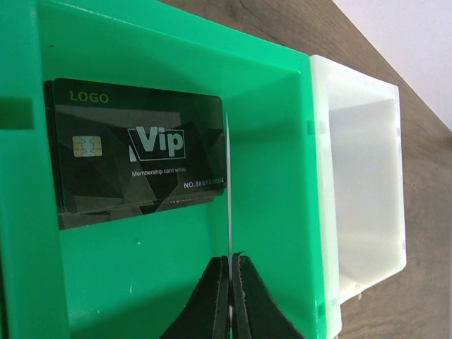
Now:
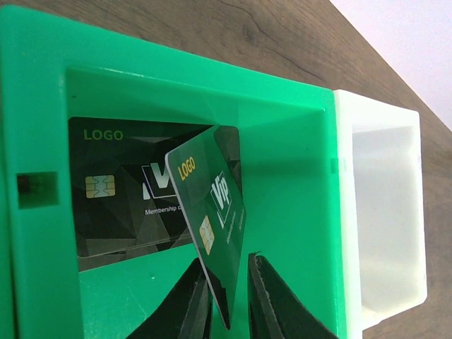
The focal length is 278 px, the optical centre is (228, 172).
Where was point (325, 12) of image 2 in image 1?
out of view
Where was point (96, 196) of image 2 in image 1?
[83, 155]
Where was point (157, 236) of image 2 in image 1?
[143, 197]
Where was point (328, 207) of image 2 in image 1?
[305, 167]
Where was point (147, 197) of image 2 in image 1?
[134, 159]
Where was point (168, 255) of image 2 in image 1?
[156, 221]
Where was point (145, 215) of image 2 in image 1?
[131, 176]
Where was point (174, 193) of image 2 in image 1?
[159, 157]
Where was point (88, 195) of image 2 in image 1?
[76, 154]
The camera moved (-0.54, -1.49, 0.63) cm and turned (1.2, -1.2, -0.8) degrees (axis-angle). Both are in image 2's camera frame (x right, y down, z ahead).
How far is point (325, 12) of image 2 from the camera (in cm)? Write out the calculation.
In image 1: out of view, so can't triangulate
Depth ~ 26.8 cm
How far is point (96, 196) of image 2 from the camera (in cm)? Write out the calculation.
In image 1: (83, 155)
Lens distortion: small
Without the rotation = (83, 155) rotated by (-1.2, 1.2, 0.8) degrees = (91, 159)
Parallax in y = 159 - 196 = -37 px
Pixels from centre = 159 - 172 = -13 px
Depth = (focal length * move down - pixels from centre * move ahead) / parallax = (278 * (-1.49) - (-13) * 0.63) / (-37) = (-414.22 - (-8.19)) / (-37) = -406.03 / (-37) = 11.0 cm
